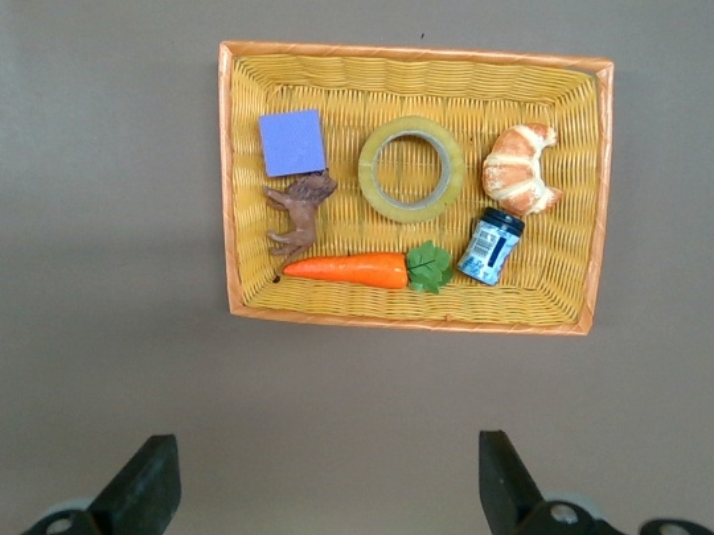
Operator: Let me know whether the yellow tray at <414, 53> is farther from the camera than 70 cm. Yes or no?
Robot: no
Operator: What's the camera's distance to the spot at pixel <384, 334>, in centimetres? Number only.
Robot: 61.8
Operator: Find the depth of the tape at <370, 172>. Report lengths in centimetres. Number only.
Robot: 53.6
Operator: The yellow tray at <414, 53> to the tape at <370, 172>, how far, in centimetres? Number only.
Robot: 12.5
